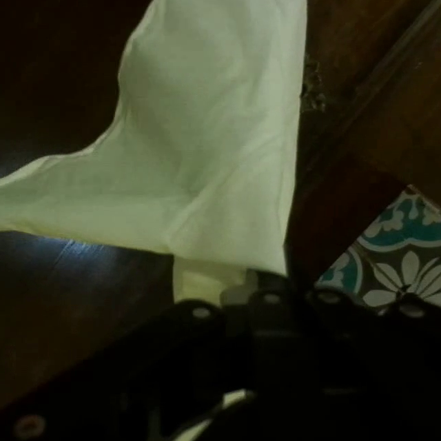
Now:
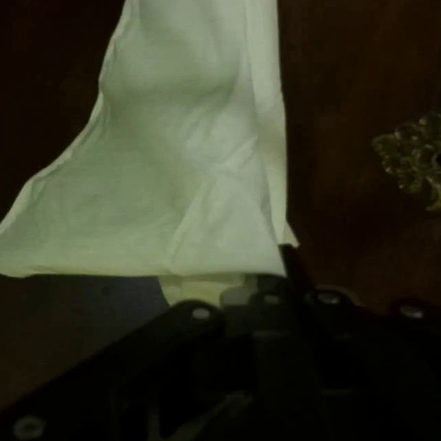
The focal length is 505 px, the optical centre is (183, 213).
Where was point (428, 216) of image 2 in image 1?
hidden
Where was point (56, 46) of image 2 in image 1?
out of view
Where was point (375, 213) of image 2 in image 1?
hidden
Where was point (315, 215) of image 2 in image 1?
hidden
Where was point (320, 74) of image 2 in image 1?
hidden
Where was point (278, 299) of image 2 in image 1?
on the gripper
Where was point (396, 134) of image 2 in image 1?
hidden
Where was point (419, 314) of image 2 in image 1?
on the gripper
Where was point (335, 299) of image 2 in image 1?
on the gripper
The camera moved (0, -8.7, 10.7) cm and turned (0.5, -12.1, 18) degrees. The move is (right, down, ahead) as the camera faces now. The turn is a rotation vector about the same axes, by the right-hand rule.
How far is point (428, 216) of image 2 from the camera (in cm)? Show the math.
Match in image 1: hidden, so can't triangulate
Depth by eye ≈ 19.6 cm
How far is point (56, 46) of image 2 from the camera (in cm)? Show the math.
Match in image 1: out of view, so can't triangulate
Depth by eye ≈ 26.5 cm
